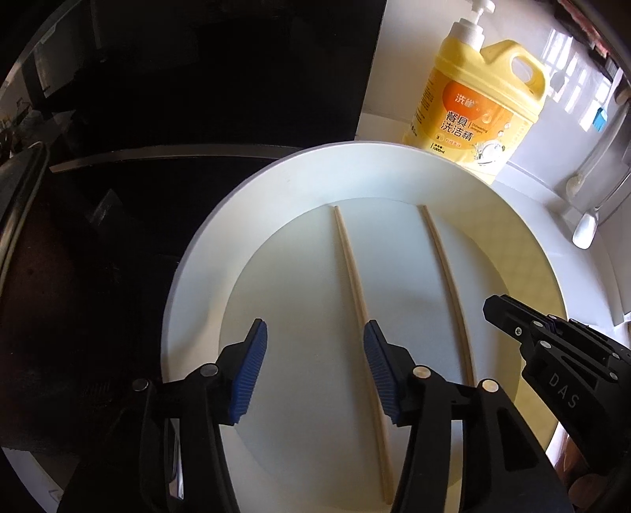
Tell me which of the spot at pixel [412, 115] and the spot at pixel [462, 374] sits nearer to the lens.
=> the spot at pixel [462, 374]
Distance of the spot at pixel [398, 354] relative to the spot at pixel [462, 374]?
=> 0.112 m
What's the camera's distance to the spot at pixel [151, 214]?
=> 0.215 m
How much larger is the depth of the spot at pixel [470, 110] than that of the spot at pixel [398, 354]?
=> 0.081 m
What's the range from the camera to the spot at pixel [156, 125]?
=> 0.224 m
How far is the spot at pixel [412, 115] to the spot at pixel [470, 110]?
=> 0.117 m
